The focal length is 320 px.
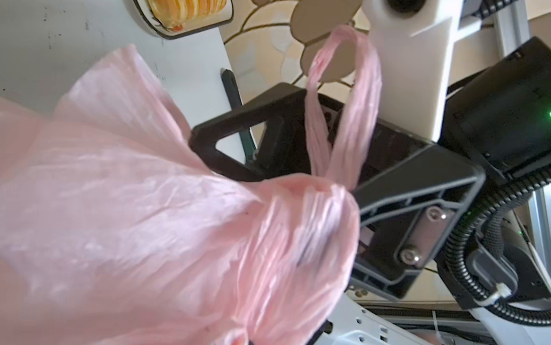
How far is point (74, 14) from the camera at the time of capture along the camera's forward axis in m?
0.31

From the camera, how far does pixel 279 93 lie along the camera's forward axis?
17.0 centimetres

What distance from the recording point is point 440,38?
144 millimetres

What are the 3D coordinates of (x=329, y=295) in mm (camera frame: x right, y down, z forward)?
(17, 38, 106)

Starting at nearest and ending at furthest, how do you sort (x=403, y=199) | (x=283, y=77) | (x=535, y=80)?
(x=403, y=199), (x=535, y=80), (x=283, y=77)

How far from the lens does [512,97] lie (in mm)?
173

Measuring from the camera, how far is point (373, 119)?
150 millimetres

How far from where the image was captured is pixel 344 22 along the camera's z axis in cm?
57.0

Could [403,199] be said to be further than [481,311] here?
No

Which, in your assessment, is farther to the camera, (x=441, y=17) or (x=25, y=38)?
(x=25, y=38)

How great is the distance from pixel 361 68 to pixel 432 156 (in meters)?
0.05

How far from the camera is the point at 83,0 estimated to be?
0.32 m

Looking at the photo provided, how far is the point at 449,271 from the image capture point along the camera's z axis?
0.716 feet

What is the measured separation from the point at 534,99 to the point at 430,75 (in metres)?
0.06

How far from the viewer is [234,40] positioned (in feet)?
2.12

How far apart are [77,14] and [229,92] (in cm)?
27.6

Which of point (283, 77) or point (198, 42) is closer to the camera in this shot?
point (198, 42)

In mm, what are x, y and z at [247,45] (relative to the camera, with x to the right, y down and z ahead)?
(-61, -239, 640)

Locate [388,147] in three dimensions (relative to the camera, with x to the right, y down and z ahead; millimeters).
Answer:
(51, -11, 156)

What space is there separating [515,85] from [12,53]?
359 mm

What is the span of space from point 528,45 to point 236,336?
193 millimetres

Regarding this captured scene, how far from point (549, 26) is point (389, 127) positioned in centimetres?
48.2

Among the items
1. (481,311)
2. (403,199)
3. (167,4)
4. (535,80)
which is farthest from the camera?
(167,4)
